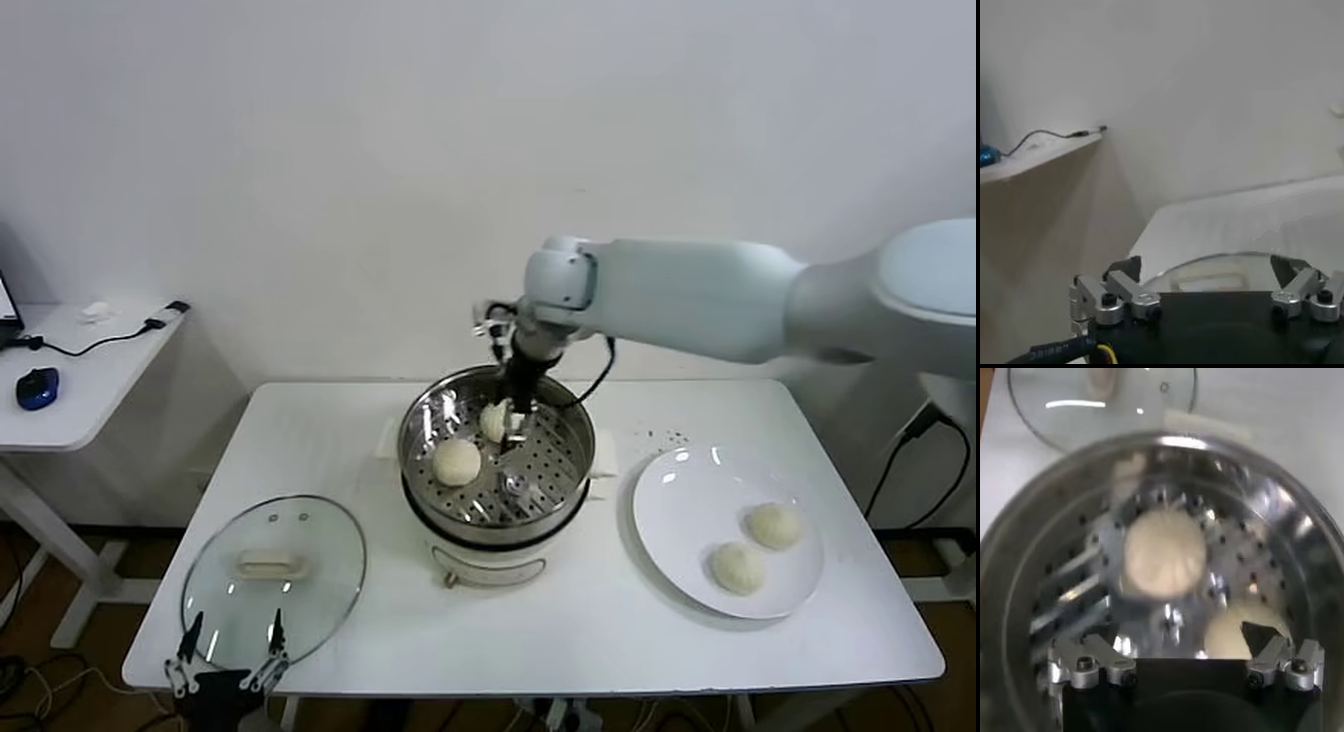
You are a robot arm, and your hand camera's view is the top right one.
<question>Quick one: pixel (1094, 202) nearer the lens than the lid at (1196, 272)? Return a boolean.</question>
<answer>false</answer>
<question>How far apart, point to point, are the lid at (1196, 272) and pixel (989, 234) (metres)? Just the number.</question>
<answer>0.788</answer>
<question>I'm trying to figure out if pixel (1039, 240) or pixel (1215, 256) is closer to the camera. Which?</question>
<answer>pixel (1215, 256)</answer>
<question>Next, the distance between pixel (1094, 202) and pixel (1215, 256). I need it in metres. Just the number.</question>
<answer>0.438</answer>
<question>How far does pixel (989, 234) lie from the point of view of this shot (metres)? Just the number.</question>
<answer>0.943</answer>
